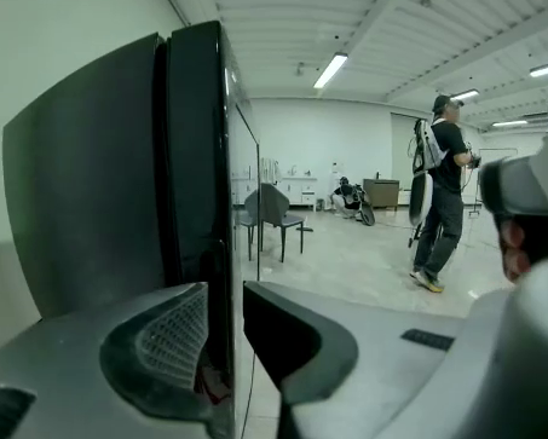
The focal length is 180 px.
The surface at (298,140) is at a depth of 4.34 metres.
For the surface at (304,111) versus the surface at (282,27), the deeper object is the surface at (304,111).
In camera coordinates, the surface at (344,230) has a depth of 3.41 metres.
The distance between the lens and the surface at (323,246) is 2.67 metres.
